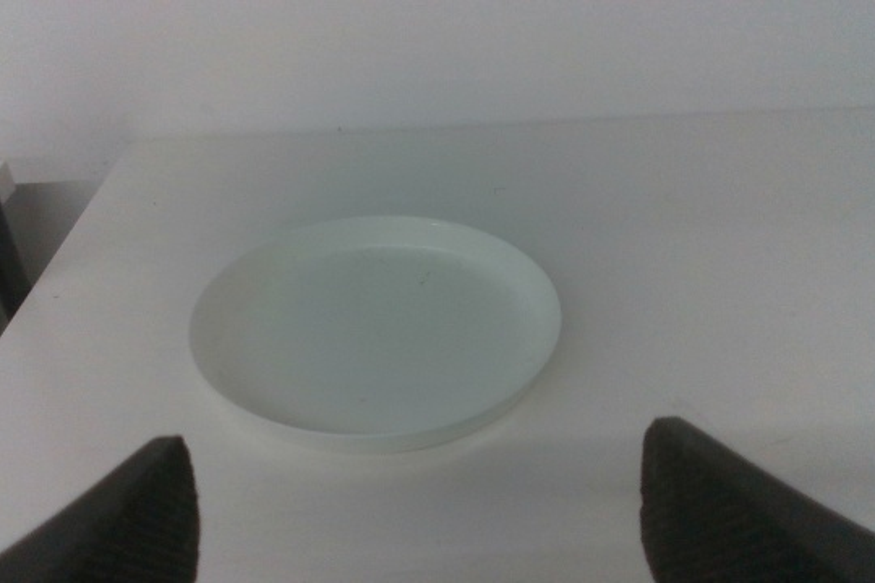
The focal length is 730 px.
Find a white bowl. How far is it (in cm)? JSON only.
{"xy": [375, 329], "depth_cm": 38.9}
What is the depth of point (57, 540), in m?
0.085
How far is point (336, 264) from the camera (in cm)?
44.3
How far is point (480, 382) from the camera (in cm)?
34.9
